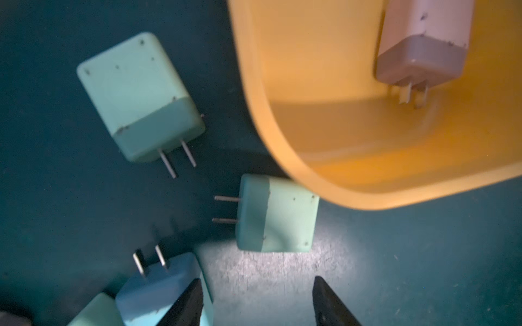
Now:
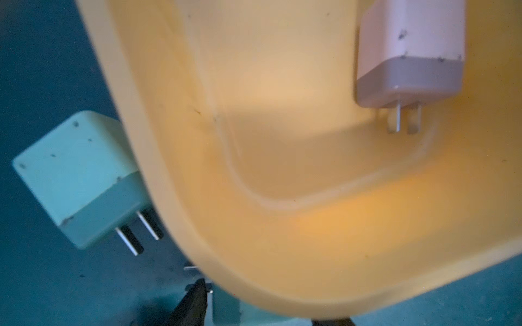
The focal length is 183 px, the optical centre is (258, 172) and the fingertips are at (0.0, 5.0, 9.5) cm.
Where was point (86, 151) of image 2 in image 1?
[146, 69]
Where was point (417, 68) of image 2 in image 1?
[431, 47]
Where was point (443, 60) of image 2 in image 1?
[452, 45]
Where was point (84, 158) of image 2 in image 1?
[145, 75]
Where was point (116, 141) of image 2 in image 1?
[172, 67]
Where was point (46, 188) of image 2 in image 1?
[106, 96]
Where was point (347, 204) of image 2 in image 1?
[359, 161]
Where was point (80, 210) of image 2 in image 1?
[136, 121]
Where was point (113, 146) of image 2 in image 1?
[170, 70]
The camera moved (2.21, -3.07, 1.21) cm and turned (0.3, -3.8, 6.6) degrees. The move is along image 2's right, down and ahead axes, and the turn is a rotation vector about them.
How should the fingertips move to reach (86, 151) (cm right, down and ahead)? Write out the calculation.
Same point in image 1: (146, 69)
Lens distortion: small
Without the rotation = (146, 69) rotated by (-0.3, 3.8, -6.6) degrees = (152, 87)
Parallax in x = 152 - 86 = 66 px
Pixels from centre = 152 - 258 = -106 px
Depth = (focal length * move right - pixels from centre * move ahead) / parallax = (183 * 2.21 - (-106) * 1.21) / 66 = (404.43 - (-128.26)) / 66 = 532.69 / 66 = 8.1 cm
Right of the camera = (x - centre x) * depth / focal length = (86 - 258) * 8.1 / 183 = -7.6 cm
Down from the camera = (y - centre y) * depth / focal length = (151 - 172) * 8.1 / 183 = -0.9 cm
Offset = (right, down, depth) - fingertips = (-7.6, -0.9, 8.1) - (0.0, 5.0, 9.5) = (-7.6, -5.9, -1.4) cm
Between the fingers? no
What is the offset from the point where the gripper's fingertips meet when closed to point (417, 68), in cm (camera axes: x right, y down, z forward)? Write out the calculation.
Same point in image 1: (431, 47)
Lens distortion: small
Without the rotation = (431, 47) rotated by (-0.3, 3.8, -6.6) degrees = (438, 19)
Parallax in y = 19 - 68 = -49 px
Pixels from centre = 19 - 172 = -153 px
Depth = (focal length * move down - pixels from centre * move ahead) / parallax = (183 * (-3.07) - (-153) * 1.21) / (-49) = (-561.81 - (-185.13)) / (-49) = -376.68 / (-49) = 7.7 cm
Right of the camera: about 6.7 cm
Down from the camera: about -4.1 cm
Offset = (right, down, depth) - fingertips = (6.7, -4.1, 7.7) - (0.0, 5.0, 9.5) = (6.7, -9.1, -1.8) cm
Between the fingers? no
